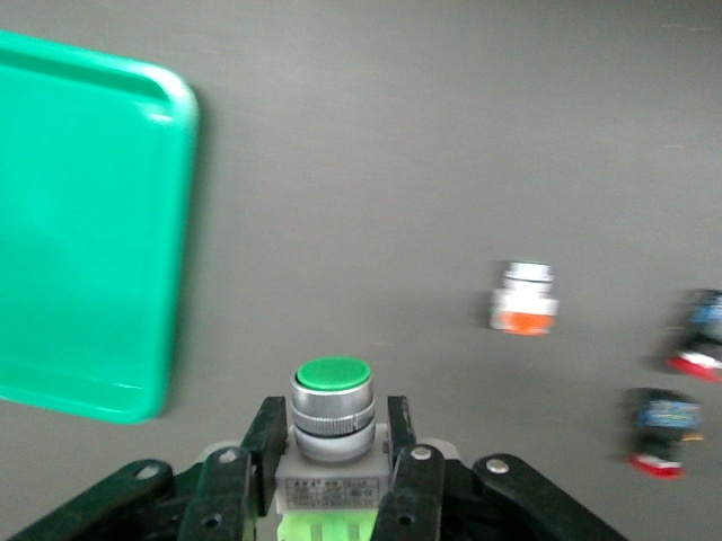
Of the surface at <564, 425> and the surface at <524, 69>, the one nearer the lens is the surface at <524, 69>.
In camera coordinates, the surface at <477, 249> has a depth of 0.398 m.
The surface at <53, 348> sits 0.436 m from the camera.
The Euclidean distance from the surface at <495, 299> to the surface at <524, 69> measures 0.201 m.
